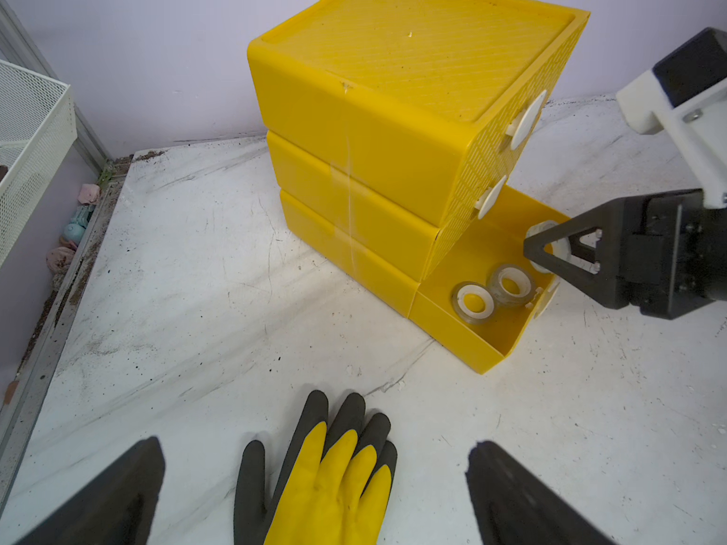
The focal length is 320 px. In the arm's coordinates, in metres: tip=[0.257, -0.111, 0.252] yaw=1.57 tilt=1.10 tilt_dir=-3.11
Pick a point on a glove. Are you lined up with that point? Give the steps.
Glove: pixel (329, 499)
Where the gripper would land if lowered vertically: (336, 502)
Offset right in the picture ≈ -0.007 m
Offset up in the picture ≈ 0.003 m
Picture right, in the arm's axes = (cos(yaw), sin(yaw)) = (cos(1.57), sin(1.57)) = (0.001, 1.000)
Picture up, in the arm's axes = (-sin(yaw), cos(yaw)) = (-1.000, 0.001)
Move = offset right × picture right + offset up × picture up = -0.007 × (0.001, 1.000) + 0.003 × (-1.000, 0.001) = (-0.003, -0.007) m
New position = tip + move = (0.257, -0.111) + (-0.003, -0.007) = (0.254, -0.118) m
Distance to move = √((-0.003)² + (-0.007)²) = 0.008 m
Lined up (within 0.02 m)? 0.008 < 0.02, so yes
